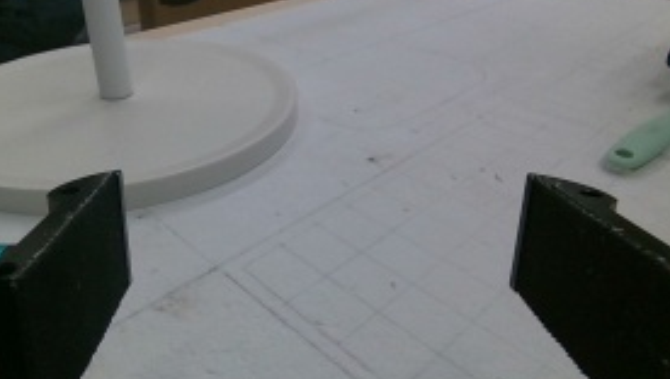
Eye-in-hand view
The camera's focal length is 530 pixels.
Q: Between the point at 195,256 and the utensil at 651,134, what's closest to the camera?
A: point at 195,256
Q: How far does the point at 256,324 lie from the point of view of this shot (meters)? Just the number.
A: 0.168
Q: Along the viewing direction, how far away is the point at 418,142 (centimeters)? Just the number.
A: 28.5
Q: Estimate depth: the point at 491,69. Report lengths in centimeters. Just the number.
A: 38.9
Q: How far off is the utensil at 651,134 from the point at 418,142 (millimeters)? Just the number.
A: 116
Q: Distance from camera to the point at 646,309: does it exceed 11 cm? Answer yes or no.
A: no
